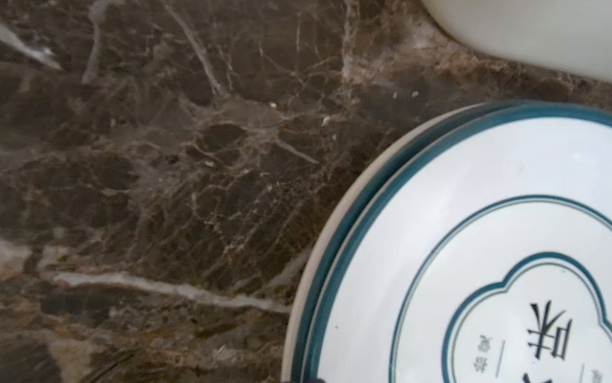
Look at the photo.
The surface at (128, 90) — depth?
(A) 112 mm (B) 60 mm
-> A
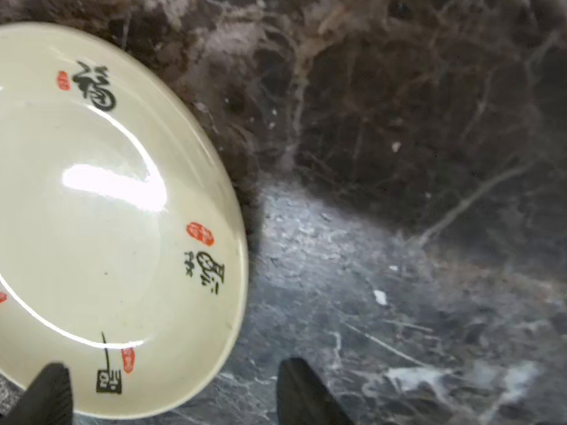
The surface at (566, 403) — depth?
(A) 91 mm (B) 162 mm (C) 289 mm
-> B
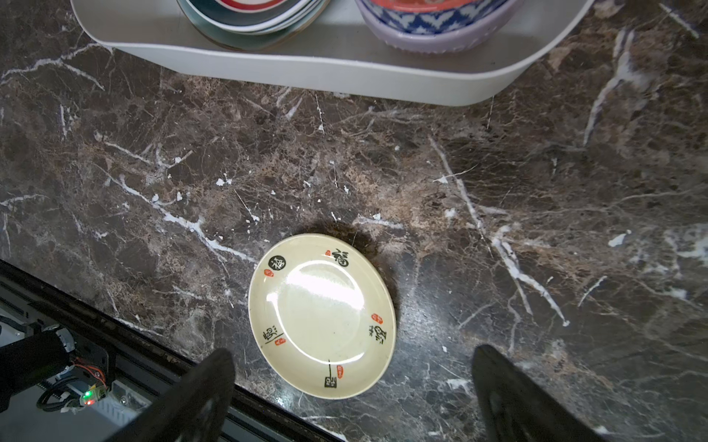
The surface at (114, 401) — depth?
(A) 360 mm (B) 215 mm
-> A
